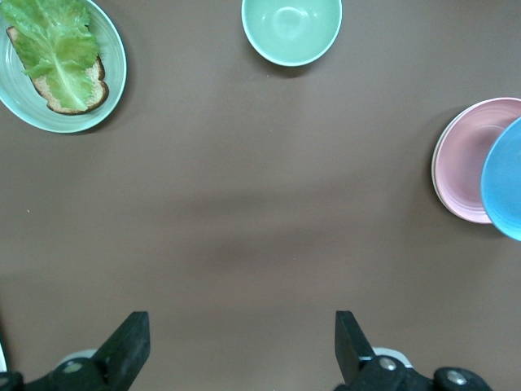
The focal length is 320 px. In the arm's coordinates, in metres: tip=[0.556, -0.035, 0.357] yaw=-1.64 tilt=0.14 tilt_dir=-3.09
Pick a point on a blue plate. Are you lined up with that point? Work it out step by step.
Blue plate: pixel (506, 182)
Spot straight below the gripper: (252, 186)
Error right in the image ≈ 0.349 m
Error up in the image ≈ 0.015 m
Image right, in the arm's axes = (cos(yaw), sin(yaw)) = (cos(-1.64), sin(-1.64)) = (-0.069, -0.998)
Image up, in the arm's axes = (-sin(yaw), cos(yaw)) = (0.998, -0.069)
Move = error right × image right + error up × image up = 0.349 × (-0.069, -0.998) + 0.015 × (0.998, -0.069) = (-0.009, -0.349) m
Target = tip + move = (0.556, -0.035) + (-0.009, -0.349) = (0.547, -0.384) m
Length of the move = √((-0.009)² + (-0.349)²) = 0.349 m
Lined up (within 0.02 m)? 0.349 ≥ 0.02, so no
